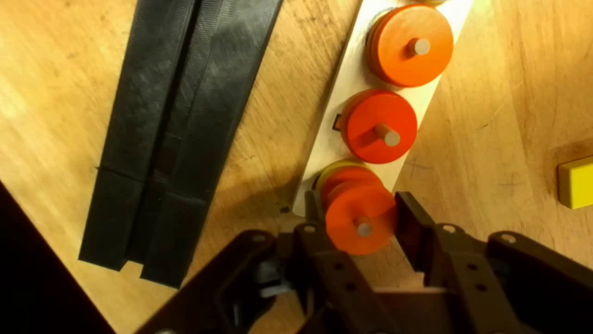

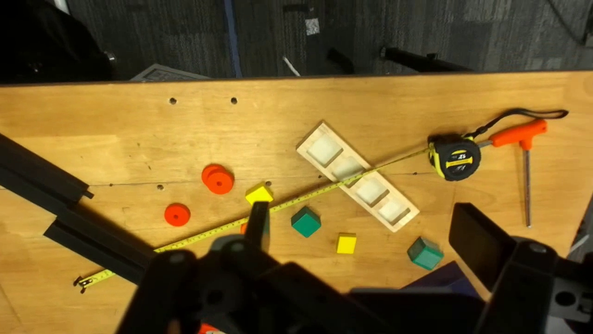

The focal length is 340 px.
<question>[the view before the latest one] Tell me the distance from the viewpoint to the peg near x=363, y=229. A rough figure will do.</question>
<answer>160 mm</answer>
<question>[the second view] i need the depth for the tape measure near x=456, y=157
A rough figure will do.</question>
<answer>467 mm</answer>
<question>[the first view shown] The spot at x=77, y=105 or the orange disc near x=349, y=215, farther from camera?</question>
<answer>the spot at x=77, y=105</answer>
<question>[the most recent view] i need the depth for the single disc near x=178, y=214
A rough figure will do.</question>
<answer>509 mm</answer>
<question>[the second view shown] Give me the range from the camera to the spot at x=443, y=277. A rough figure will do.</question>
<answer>588 mm</answer>
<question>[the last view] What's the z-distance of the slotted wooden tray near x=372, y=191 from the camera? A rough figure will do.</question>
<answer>516 mm</answer>
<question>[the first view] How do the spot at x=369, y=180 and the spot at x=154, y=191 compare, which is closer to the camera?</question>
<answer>the spot at x=369, y=180</answer>
